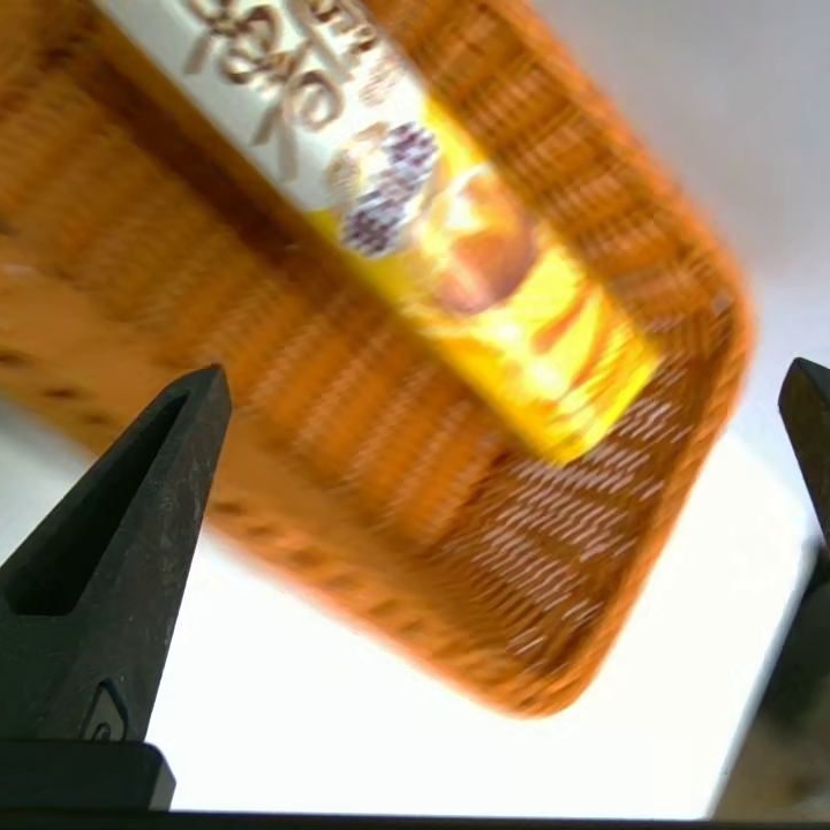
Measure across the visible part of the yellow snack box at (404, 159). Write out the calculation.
True size ≈ 5.6 cm
Edges: (330, 239), (448, 113)
Size in pixels = √((448 − 330)² + (239 − 113)²) = 173 px
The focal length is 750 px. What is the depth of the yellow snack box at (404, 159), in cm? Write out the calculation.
Distance = focal length × true size / size in pixels = 750 × 5.6 / 173 = 24.3 cm
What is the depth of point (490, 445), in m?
0.324
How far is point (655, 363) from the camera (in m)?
0.304
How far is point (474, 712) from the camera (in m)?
0.332
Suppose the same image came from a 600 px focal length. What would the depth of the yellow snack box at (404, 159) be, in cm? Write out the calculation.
Distance = focal length × true size / size in pixels = 600 × 5.6 / 173 = 19.4 cm
